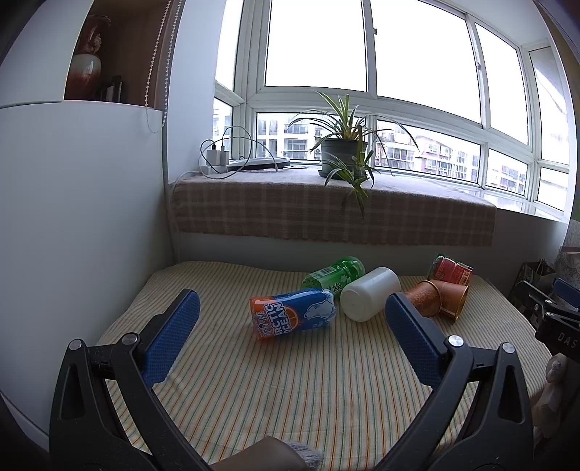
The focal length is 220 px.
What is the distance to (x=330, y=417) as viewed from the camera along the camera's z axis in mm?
186

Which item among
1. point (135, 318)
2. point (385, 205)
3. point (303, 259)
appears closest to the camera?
point (135, 318)

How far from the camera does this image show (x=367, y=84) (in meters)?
1.021

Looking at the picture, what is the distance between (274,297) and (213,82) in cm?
77.7

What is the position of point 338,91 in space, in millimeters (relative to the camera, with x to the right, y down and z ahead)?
(260, -772, 1050)

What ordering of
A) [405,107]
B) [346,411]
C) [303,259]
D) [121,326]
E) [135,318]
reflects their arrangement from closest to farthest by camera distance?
1. [346,411]
2. [121,326]
3. [135,318]
4. [303,259]
5. [405,107]

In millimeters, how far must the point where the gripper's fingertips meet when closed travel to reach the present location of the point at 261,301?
191

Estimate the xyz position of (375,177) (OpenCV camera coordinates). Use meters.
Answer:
(0.265, -0.168, 0.660)

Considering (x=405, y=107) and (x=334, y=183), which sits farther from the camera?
(x=405, y=107)

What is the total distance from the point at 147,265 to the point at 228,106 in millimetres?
893

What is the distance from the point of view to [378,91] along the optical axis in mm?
1053

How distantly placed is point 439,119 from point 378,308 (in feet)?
4.338

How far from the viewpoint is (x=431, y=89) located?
0.999 metres

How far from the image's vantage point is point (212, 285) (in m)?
0.438

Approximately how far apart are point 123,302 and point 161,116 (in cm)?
44.6

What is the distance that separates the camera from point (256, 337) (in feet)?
1.030

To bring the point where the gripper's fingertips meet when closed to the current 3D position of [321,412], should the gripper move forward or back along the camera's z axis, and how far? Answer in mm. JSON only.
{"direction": "forward", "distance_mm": 64}

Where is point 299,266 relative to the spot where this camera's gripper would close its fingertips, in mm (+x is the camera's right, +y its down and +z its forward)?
(22, 54, 424)

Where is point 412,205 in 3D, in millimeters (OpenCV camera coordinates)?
(292, -60, 481)

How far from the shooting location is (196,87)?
55.9cm

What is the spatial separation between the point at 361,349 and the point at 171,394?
0.274m

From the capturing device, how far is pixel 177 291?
403 millimetres

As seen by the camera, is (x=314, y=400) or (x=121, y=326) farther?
(x=121, y=326)

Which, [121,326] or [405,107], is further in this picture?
[405,107]

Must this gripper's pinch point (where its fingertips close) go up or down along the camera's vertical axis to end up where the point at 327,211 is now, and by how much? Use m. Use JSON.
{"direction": "up", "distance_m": 0.080}

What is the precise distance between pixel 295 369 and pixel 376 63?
147.3 centimetres

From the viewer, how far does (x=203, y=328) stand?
12.49 inches
